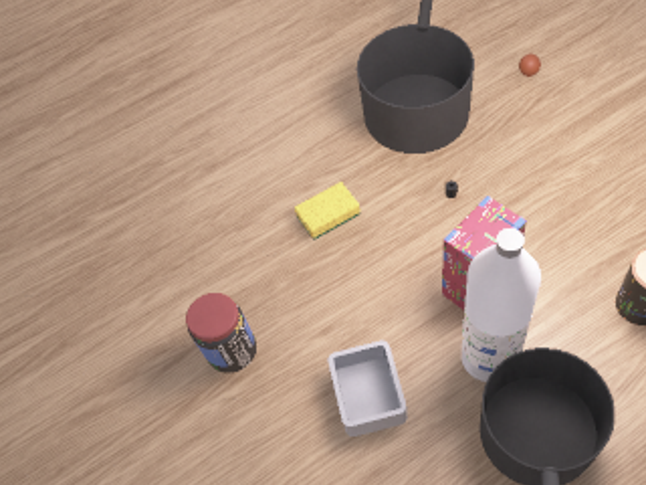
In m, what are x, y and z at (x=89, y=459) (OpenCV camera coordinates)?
(-0.340, 0.319, 1.032)

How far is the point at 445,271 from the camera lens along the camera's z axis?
1.040 metres

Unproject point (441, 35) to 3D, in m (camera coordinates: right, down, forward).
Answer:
(0.211, -0.363, 1.279)

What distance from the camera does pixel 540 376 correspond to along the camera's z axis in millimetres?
997

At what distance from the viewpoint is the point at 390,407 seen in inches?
39.69

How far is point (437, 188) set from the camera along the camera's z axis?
122.0 centimetres

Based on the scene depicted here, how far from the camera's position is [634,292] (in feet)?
3.189

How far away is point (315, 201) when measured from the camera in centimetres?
120.4

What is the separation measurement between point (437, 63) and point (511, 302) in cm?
65.4

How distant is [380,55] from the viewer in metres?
1.311

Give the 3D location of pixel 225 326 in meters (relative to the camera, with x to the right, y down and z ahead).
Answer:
(-0.135, 0.118, 0.986)

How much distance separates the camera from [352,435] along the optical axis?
989mm

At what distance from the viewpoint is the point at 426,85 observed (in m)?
1.350
